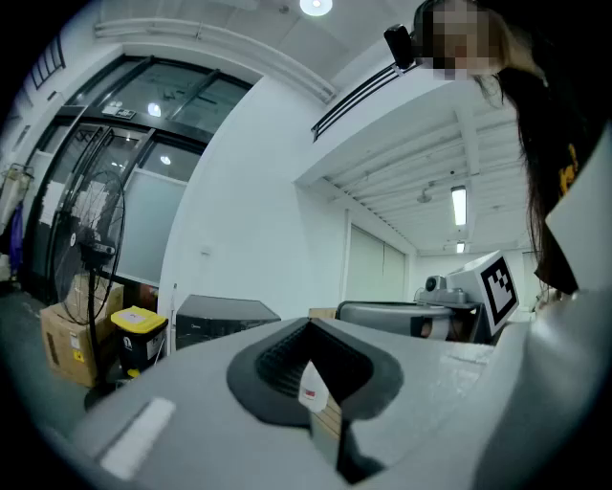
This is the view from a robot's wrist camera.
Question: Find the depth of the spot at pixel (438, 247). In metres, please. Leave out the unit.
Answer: 4.03

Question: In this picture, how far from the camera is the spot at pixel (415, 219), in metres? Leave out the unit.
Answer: 2.74

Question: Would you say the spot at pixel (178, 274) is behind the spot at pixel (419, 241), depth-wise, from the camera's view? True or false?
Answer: false

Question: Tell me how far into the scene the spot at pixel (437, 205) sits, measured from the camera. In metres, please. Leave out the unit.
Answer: 2.05

